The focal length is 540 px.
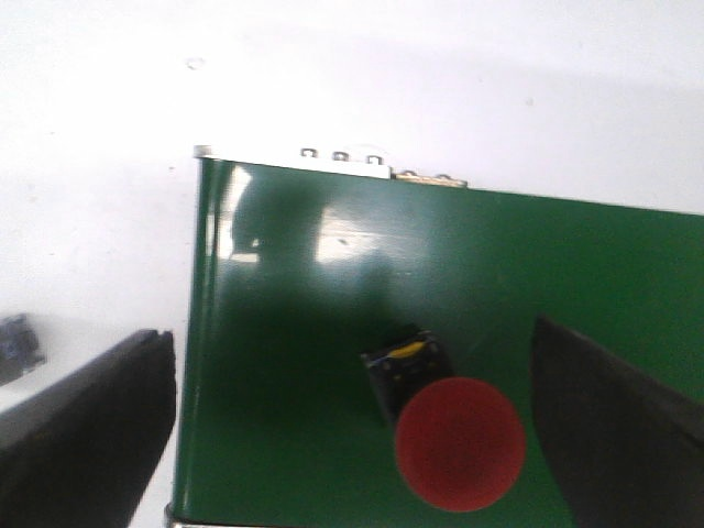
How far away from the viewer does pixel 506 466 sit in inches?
6.38

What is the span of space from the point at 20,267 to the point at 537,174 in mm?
273

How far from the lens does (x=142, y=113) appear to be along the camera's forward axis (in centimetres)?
27.6

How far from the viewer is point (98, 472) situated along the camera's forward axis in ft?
0.26

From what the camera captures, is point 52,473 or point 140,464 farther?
point 140,464

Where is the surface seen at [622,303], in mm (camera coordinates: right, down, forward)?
(115, 27, 231)

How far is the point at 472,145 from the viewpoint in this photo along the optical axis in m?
0.29

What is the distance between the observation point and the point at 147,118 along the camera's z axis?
277 millimetres

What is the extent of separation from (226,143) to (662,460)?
0.25m

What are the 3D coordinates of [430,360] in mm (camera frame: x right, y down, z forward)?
(31, 48, 216)

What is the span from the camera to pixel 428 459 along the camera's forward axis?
0.16 metres

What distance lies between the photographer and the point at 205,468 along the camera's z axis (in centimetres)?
21.9

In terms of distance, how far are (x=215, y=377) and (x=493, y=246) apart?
0.13 metres

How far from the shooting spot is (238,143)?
281 mm

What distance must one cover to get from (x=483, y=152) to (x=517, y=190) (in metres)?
0.03

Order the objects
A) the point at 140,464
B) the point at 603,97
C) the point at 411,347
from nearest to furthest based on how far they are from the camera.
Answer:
the point at 140,464 < the point at 411,347 < the point at 603,97

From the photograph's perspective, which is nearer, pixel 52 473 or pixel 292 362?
pixel 52 473

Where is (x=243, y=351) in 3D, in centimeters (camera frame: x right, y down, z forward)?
(-4.4, 4.5, 21.9)

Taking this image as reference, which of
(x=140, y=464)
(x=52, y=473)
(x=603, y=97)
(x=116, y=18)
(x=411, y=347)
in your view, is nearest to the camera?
(x=52, y=473)

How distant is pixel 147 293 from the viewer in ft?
0.92

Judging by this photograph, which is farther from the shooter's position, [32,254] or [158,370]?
[32,254]

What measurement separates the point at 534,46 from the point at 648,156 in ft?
0.29
